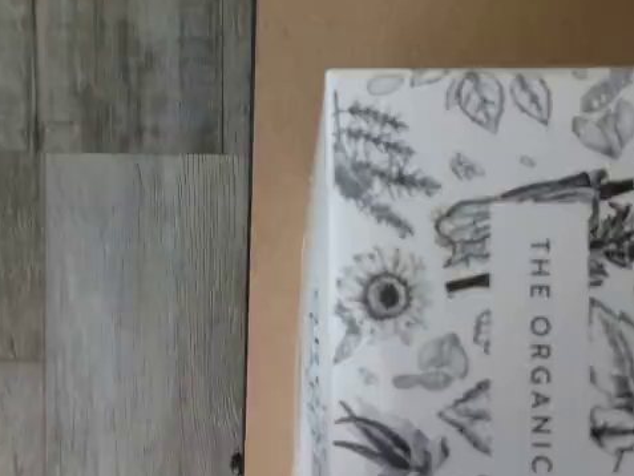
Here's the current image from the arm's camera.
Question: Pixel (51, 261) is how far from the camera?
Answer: Maybe 37.3 cm.

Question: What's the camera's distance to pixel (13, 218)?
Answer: The camera is 37.2 cm from pixel (13, 218).

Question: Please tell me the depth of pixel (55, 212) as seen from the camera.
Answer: Close to 37.3 cm.

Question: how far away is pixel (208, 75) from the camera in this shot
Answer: I'd estimate 37.9 cm.

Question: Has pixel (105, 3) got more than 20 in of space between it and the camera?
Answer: Nope

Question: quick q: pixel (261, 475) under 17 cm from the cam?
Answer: Nope

